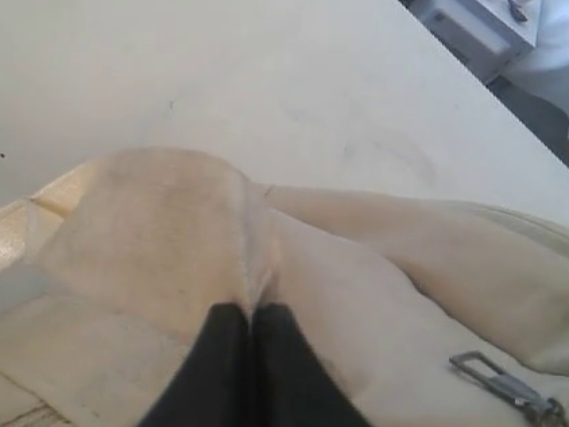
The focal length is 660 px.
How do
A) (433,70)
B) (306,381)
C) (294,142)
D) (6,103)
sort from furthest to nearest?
(433,70), (294,142), (6,103), (306,381)

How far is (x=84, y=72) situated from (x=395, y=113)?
253 millimetres

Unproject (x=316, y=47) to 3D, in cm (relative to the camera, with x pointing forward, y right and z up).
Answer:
(53.2, 2.6, 13.4)

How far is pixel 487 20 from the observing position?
1.817 meters

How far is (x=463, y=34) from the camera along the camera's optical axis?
1809mm

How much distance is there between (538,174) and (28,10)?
43.3 centimetres

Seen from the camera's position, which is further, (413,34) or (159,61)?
(413,34)

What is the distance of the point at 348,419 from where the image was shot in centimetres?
8.2

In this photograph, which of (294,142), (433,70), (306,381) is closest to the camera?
(306,381)

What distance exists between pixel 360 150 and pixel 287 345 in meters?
0.404

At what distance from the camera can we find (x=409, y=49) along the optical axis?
59.9 cm

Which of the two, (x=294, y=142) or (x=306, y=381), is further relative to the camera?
(x=294, y=142)

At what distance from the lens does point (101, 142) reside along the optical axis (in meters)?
0.388

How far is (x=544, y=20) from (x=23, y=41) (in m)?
1.851

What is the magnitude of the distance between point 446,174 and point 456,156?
2.7cm

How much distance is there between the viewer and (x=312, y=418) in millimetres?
82

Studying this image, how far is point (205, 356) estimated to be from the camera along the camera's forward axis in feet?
0.312

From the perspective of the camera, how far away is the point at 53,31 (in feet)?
1.340

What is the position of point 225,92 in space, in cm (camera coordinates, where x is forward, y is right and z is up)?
(45.8, -4.1, 8.5)

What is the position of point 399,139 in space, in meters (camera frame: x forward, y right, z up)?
(0.524, 0.090, 0.058)

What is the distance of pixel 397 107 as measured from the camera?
0.543 m
